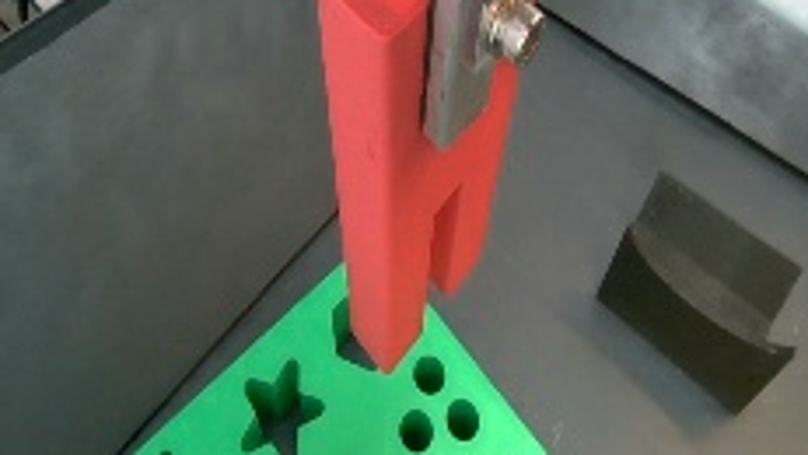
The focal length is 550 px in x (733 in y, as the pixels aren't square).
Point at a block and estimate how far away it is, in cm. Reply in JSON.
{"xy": [711, 323], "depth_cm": 39.3}
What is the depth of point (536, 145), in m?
0.552
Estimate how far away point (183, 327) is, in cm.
42.3
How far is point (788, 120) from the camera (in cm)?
53.1
